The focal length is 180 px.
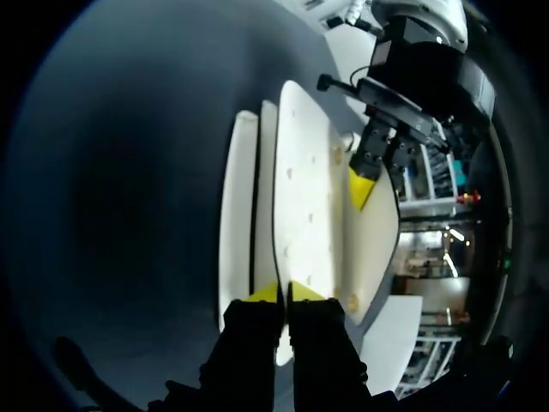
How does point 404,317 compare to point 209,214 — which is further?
point 404,317

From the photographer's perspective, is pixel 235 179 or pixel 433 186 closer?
pixel 235 179

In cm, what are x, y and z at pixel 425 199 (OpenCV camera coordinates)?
(196.5, -19.6, 195.5)

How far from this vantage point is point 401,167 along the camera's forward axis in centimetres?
13.8

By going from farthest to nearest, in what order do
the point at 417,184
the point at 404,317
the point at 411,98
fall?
the point at 417,184 > the point at 404,317 > the point at 411,98

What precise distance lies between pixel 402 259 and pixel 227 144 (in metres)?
4.103

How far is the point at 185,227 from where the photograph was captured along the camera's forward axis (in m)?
0.112

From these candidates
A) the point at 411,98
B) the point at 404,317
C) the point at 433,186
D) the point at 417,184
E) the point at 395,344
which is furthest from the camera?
the point at 417,184

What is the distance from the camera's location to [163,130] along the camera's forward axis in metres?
0.100

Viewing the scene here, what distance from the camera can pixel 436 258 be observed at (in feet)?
8.554

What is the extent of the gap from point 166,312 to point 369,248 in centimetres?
17.1

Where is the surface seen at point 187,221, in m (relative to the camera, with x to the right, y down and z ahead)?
(-0.066, 0.006, 0.114)

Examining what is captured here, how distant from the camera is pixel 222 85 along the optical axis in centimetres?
13.6

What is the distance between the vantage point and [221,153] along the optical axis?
5.37 inches

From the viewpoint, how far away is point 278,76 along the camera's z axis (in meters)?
0.196

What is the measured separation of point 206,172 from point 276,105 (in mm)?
125

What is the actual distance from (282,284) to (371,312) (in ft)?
1.427

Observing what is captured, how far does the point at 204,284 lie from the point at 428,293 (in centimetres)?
426.2

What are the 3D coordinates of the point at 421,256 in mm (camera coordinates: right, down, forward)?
(2805, 862, 2860)

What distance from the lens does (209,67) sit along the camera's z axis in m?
0.124

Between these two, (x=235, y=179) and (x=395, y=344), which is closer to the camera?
(x=235, y=179)

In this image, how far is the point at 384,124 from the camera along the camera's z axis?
0.397ft

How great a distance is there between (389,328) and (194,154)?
21.98 inches
